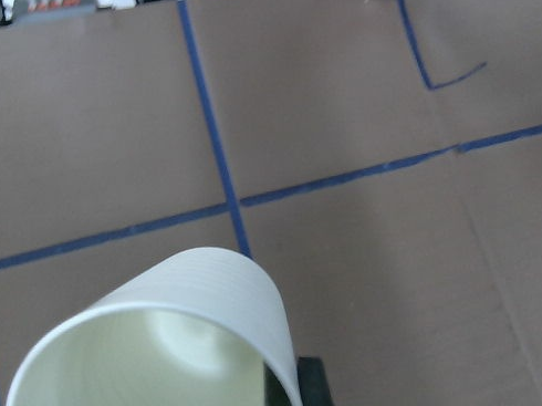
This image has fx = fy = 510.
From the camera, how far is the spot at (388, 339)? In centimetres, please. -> 49.0 centimetres
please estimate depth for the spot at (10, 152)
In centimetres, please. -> 49.2 centimetres
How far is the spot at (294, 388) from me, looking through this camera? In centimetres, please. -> 13.4 centimetres
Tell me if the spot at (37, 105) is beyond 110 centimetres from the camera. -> no
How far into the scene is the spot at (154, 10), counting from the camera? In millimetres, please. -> 558 millimetres
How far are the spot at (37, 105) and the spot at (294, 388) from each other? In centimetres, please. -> 46.8 centimetres
